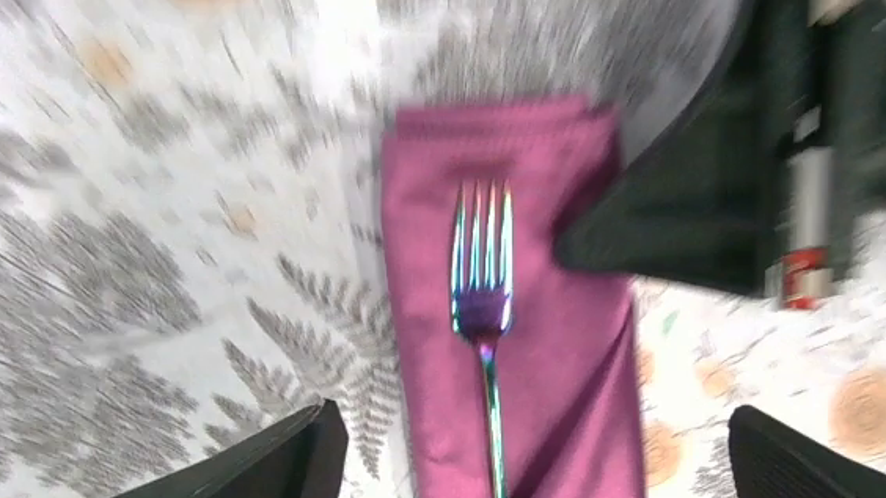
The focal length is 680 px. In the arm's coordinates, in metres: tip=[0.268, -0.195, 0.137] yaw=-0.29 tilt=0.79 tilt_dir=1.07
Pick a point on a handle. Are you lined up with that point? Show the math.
Handle: at (486, 347)
Where the gripper would land if it went straight down: (478, 349)
Offset right in the image ≈ 0.003 m
Offset up in the image ≈ 0.001 m
Image right, in the arm's axes = (cos(yaw), sin(yaw)) = (cos(-0.29), sin(-0.29)) = (0.958, -0.286)
Image up, in the arm's axes = (-sin(yaw), cos(yaw)) = (0.286, 0.958)
Move = offset right × image right + offset up × image up = 0.003 × (0.958, -0.286) + 0.001 × (0.286, 0.958) = (0.003, 0.000) m
New position = tip + move = (0.268, -0.195) + (0.003, 0.000) = (0.271, -0.195) m
Distance to move = √(0.003² + 0.000²) = 0.003 m
Lined up (within 0.02 m)? 0.003 < 0.02, so yes
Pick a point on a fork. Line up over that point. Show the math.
Fork: at (481, 241)
Where the gripper would land if it went straight down: (478, 349)
Offset right in the image ≈ 0.001 m
Offset up in the image ≈ 0.040 m
Image right, in the arm's axes = (cos(yaw), sin(yaw)) = (cos(-0.29), sin(-0.29)) = (0.958, -0.286)
Image up, in the arm's axes = (-sin(yaw), cos(yaw)) = (0.286, 0.958)
Move = offset right × image right + offset up × image up = 0.001 × (0.958, -0.286) + 0.040 × (0.286, 0.958) = (0.012, 0.038) m
New position = tip + move = (0.268, -0.195) + (0.012, 0.038) = (0.280, -0.157) m
Distance to move = √(0.012² + 0.038²) = 0.040 m
Lined up already (within 0.02 m)? 0.040 ≥ 0.02, so no
